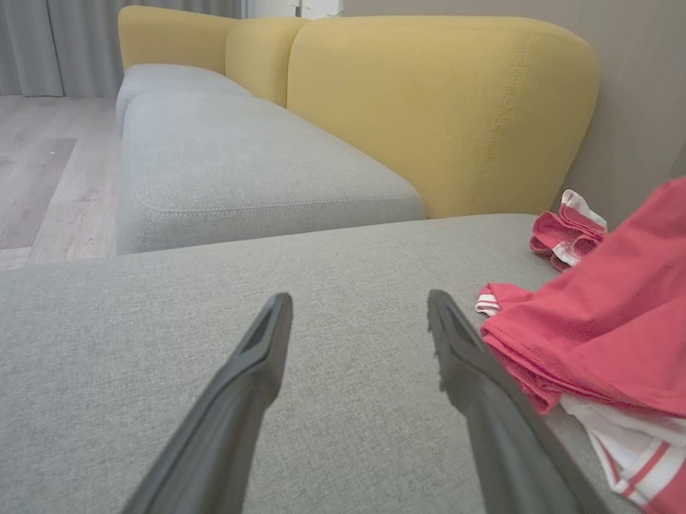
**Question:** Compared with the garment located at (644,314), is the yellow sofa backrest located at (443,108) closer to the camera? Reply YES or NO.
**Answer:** NO.

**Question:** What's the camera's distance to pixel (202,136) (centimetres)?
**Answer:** 78 cm from the camera.

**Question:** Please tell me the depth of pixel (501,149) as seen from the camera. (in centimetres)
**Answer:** The camera is 67 cm from pixel (501,149).

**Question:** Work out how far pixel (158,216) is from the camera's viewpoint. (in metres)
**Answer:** Depth: 0.52 m.

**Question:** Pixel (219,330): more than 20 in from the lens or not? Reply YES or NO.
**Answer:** NO.

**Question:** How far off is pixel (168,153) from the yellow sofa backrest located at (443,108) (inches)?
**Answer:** 22 in

